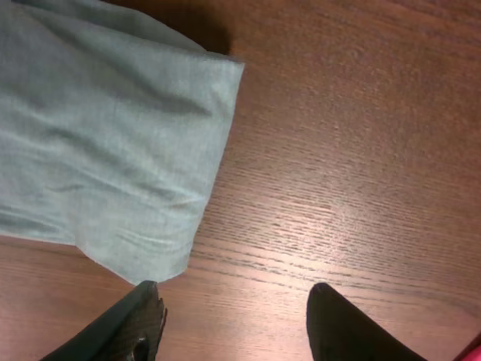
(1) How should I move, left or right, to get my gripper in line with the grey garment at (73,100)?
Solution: left
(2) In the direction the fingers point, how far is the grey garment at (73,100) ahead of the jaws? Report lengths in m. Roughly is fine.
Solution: 0.08
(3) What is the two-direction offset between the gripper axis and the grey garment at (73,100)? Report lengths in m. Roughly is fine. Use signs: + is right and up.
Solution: -0.07, 0.04
